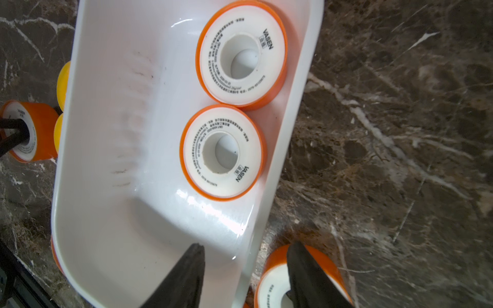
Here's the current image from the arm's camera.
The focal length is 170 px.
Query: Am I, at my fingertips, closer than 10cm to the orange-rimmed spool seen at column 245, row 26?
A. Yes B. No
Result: B
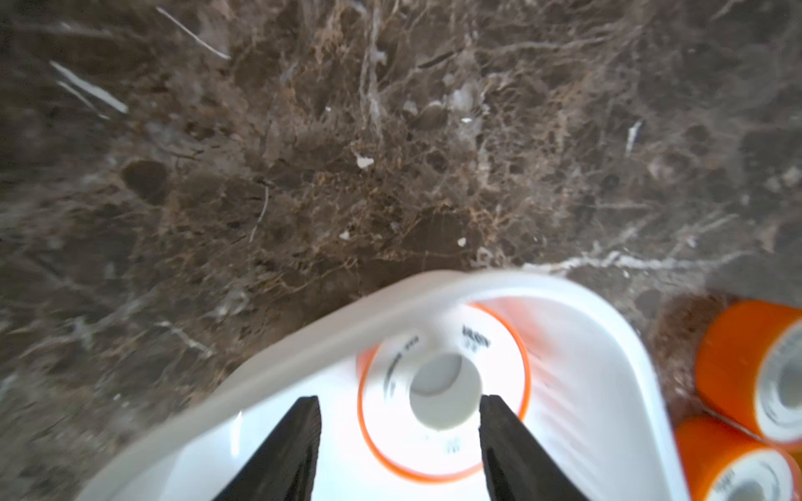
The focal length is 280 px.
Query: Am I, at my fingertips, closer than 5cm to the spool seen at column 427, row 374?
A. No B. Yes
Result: B
